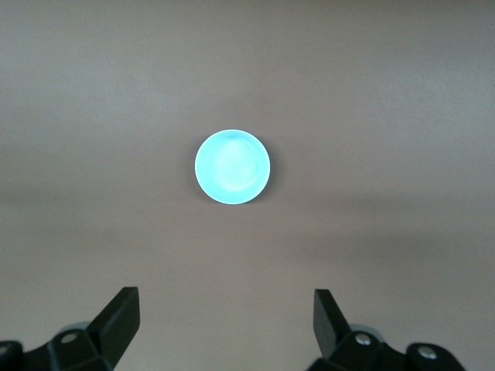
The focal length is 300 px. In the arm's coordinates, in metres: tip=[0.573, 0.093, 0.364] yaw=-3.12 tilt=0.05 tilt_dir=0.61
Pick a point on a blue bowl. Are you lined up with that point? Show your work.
Blue bowl: at (233, 160)
Going straight down, the gripper lands at: (250, 193)
Error right in the image ≈ -0.030 m
Error up in the image ≈ 0.053 m
Image right, in the arm's axes = (cos(yaw), sin(yaw)) = (cos(-3.12), sin(-3.12)) = (-1.000, -0.022)
Image up, in the arm's axes = (-sin(yaw), cos(yaw)) = (0.022, -1.000)
Move = error right × image right + error up × image up = -0.030 × (-1.000, -0.022) + 0.053 × (0.022, -1.000) = (0.031, -0.052) m
Goal = tip + move = (0.573, 0.093) + (0.031, -0.052) = (0.604, 0.041) m
Distance to move = √(0.031² + (-0.052)²) = 0.061 m
Lined up (within 0.02 m)? 0.061 ≥ 0.02, so no
